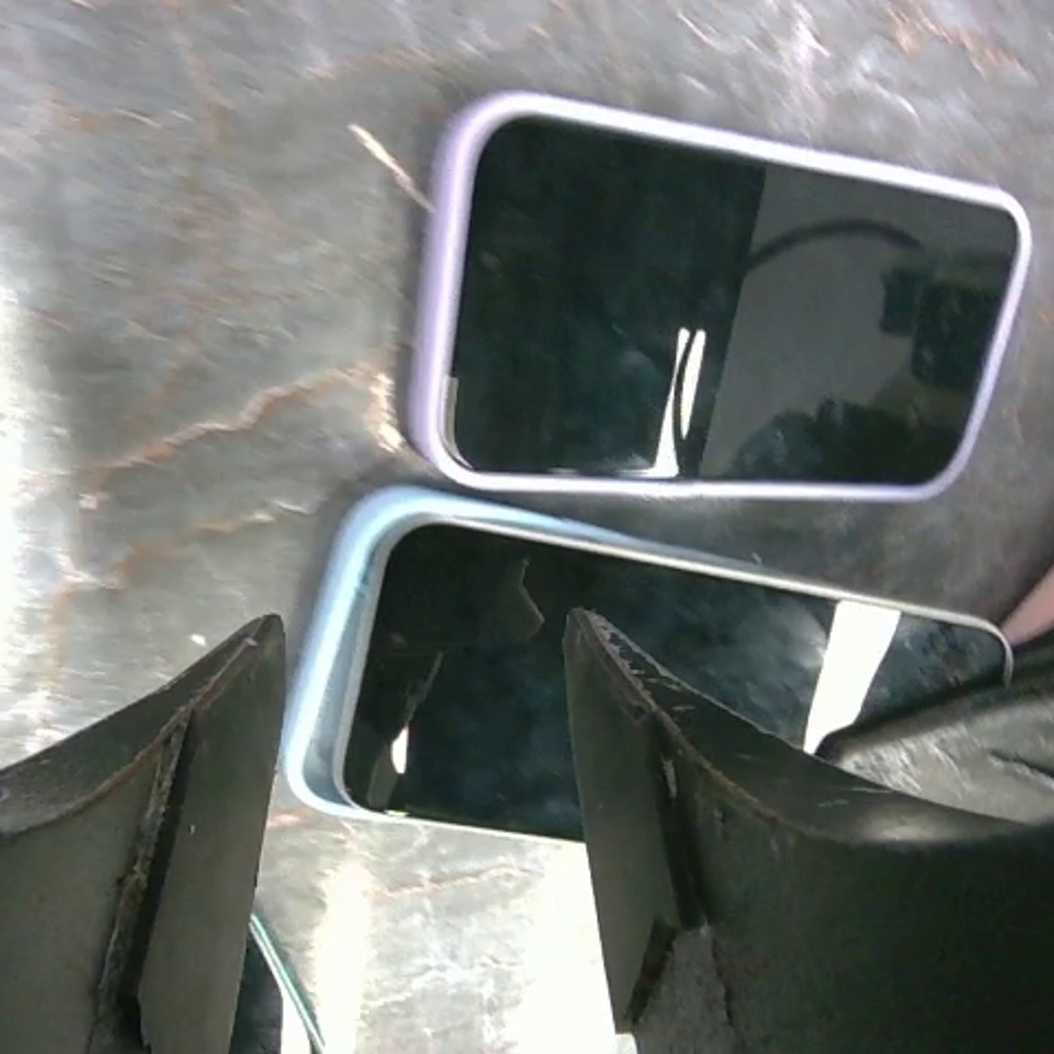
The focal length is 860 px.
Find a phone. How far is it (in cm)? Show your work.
Position in the image: (668, 306)
Edge pixels: (685, 492), (744, 137)
Size in the image = sqrt((744 - 685)^2 + (492 - 137)^2) = 360 px
Physical size ≈ 7.5 cm
Distance = focal length * physical size / size in the image = 860 * 7.5 / 360 = 17.9 cm
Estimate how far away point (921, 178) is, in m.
0.193
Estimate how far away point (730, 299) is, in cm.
18.6
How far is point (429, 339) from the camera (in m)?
0.168
